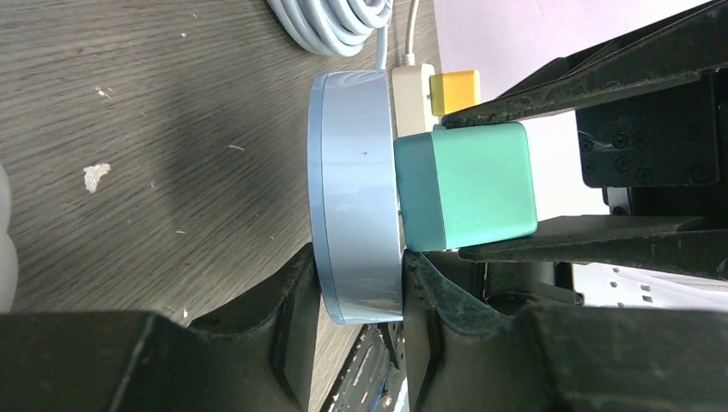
### How far must the fingertips go to be at the socket at pixel x=415, y=120?
~24.3 cm

### Which is nearer to the fingers' tips: the teal plug at pixel x=464, y=166 or the yellow plug at pixel x=453, y=86?
the teal plug

